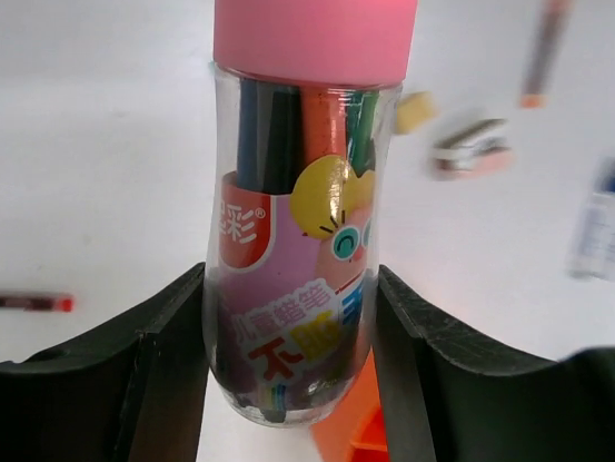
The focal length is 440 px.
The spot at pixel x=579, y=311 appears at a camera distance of 49.1 cm.
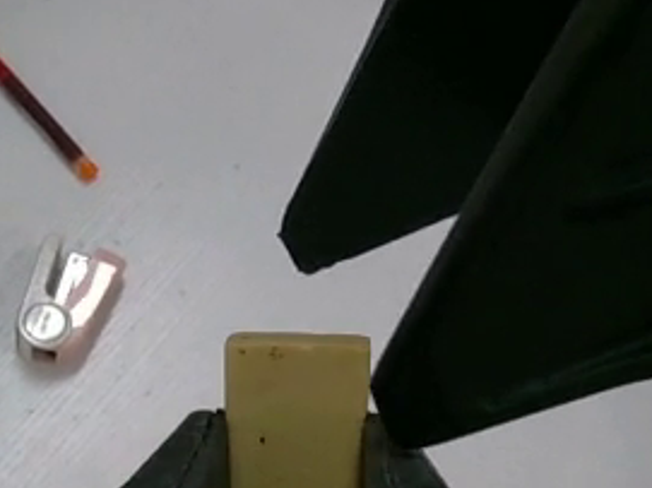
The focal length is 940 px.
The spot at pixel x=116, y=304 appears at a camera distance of 49.6 cm.
